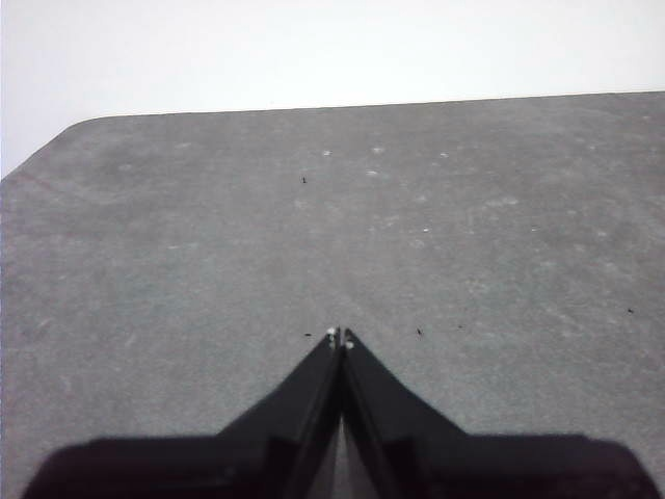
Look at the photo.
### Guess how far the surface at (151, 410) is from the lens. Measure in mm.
262 millimeters.

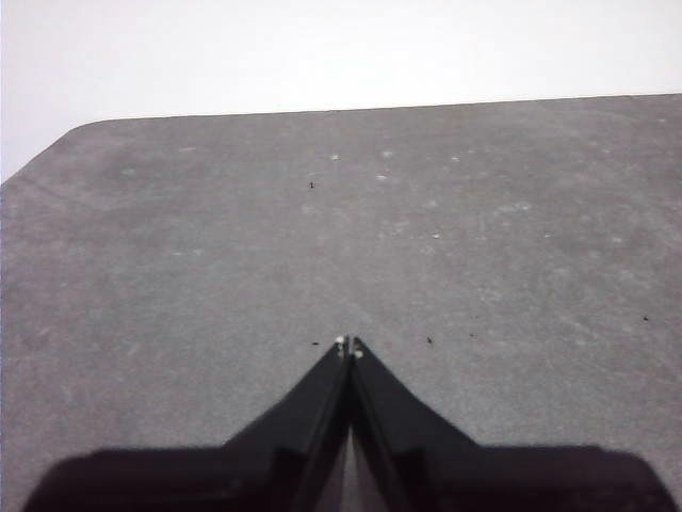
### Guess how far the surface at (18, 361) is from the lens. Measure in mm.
302 millimeters.

